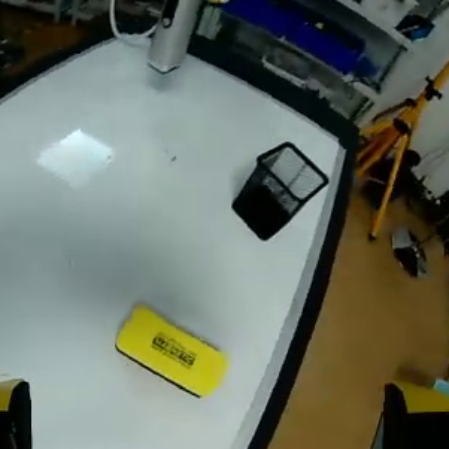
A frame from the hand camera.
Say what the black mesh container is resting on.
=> The black mesh container is on the white tabletop.
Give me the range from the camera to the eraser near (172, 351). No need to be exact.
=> 12 inches.
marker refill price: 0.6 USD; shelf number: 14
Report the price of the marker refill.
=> 0.6 USD
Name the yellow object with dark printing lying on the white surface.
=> a whiteboard eraser
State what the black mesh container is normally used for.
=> holding pens and pencils
